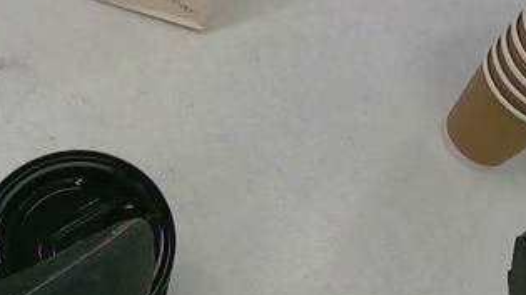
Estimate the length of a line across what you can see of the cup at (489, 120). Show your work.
Actual size ≈ 6.7 cm
Opposite edges: (463, 94), (520, 152)
Size in pixels = sqrt((520 - 463)^2 + (152 - 94)^2) = 81 px
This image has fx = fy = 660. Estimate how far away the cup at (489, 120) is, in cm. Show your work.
Depth = focal length * actual size / size in pixels = 660 * 6.7 / 81 = 54.6 cm
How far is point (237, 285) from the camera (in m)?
0.434
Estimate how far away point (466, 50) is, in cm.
65.0
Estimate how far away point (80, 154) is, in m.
0.318
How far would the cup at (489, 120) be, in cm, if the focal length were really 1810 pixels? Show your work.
Depth = focal length * actual size / size in pixels = 1810 * 6.7 / 81 = 149.7 cm
